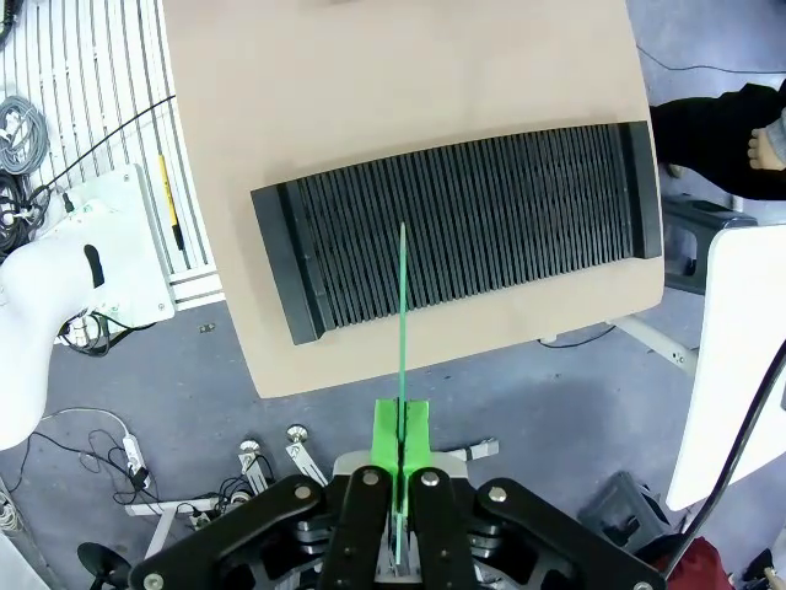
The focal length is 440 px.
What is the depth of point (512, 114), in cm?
48.4
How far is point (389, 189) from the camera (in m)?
0.478
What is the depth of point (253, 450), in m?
1.540
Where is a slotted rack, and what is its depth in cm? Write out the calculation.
Pixel: (467, 229)
Endpoints: (444, 147), (480, 292)
Apparent size = sqrt((480 - 444)^2 + (292 - 147)^2) = 149 px
Actual size ≈ 17.7 cm
Distance = focal length * actual size / apparent size = 440 * 17.7 / 149 = 52.3 cm
